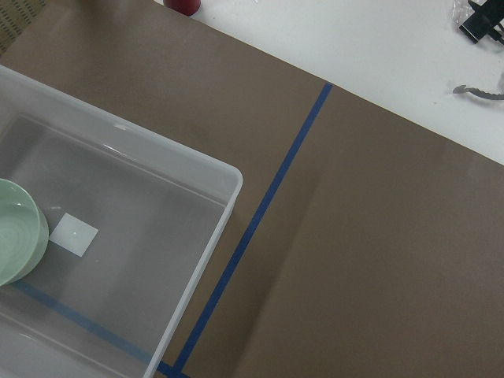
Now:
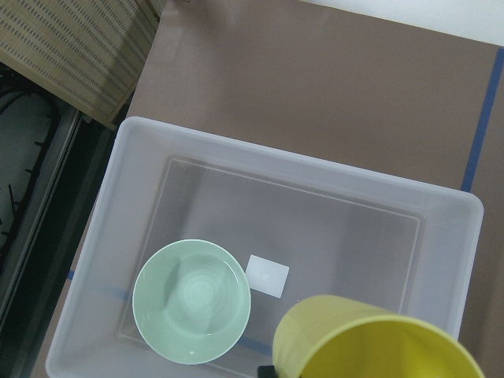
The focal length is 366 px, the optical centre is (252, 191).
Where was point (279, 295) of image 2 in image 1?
[80, 254]
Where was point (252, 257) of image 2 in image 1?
[66, 214]
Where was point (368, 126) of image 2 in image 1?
[203, 121]
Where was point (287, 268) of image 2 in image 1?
[96, 230]
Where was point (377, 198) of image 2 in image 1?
[191, 180]
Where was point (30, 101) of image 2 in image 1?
out of view
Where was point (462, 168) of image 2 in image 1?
[273, 172]
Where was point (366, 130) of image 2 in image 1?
[201, 124]
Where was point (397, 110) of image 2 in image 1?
[231, 114]
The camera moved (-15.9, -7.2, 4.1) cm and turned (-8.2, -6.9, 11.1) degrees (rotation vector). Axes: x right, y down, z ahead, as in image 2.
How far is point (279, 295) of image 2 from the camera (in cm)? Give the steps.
In image 1: (80, 254)
Lens distortion: small
Without the rotation = (80, 254) rotated by (8.2, 6.9, -11.1) degrees = (143, 225)
Shift in x = 143 - 279 = -136 px
Pixels from centre = 143 - 252 = -109 px
Depth = (focal length × move right - pixels from centre × move ahead) / shift = (366 × (-15.9) - (-109) × 4.1) / (-136) = (-5819.4 - (-446.9)) / (-136) = -5372.5 / (-136) = 39.5 cm
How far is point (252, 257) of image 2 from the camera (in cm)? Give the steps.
In image 1: (66, 214)
Lens distortion: small
Without the rotation = (66, 214) rotated by (8.2, 6.9, -11.1) degrees = (122, 191)
Shift in x = 122 - 252 = -130 px
Pixels from centre = 122 - 252 = -130 px
Depth = (focal length × move right - pixels from centre × move ahead) / shift = (366 × (-15.9) - (-130) × 4.1) / (-130) = (-5819.4 - (-533)) / (-130) = -5286.4 / (-130) = 40.7 cm
